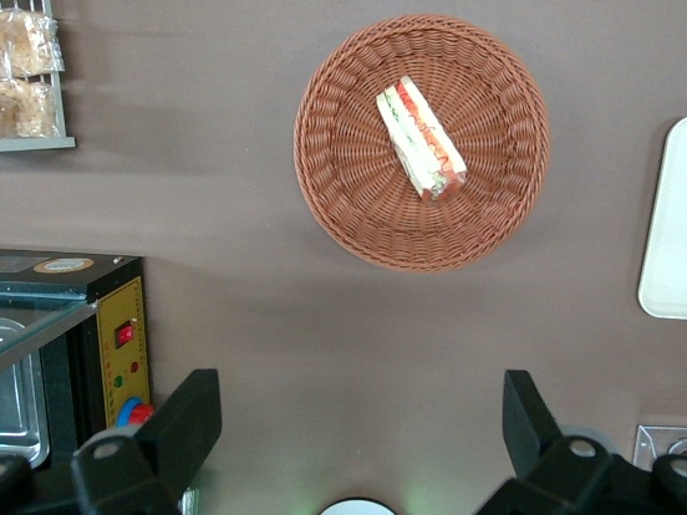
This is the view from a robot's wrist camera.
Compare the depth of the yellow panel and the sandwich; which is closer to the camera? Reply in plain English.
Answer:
It's the sandwich.
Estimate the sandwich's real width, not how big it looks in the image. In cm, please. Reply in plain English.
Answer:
Maybe 5.5 cm.
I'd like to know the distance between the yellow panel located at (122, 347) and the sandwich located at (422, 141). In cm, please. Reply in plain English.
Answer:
It's about 44.4 cm.
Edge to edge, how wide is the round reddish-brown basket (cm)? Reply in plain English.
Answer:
Just about 29.2 cm.
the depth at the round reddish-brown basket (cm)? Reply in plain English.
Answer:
I'd estimate 60.7 cm.
